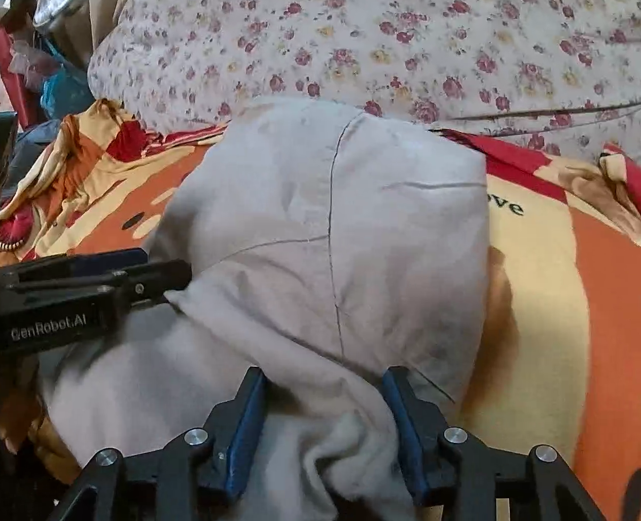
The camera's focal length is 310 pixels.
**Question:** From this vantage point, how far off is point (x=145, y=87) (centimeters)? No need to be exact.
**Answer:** 56

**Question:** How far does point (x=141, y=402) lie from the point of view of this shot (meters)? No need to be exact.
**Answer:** 0.10

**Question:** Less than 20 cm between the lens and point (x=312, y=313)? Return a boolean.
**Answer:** True

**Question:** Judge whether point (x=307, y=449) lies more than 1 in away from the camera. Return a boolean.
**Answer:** True

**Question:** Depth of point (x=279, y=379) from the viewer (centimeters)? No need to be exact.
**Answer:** 11

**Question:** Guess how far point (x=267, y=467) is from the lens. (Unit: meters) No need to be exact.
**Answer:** 0.08

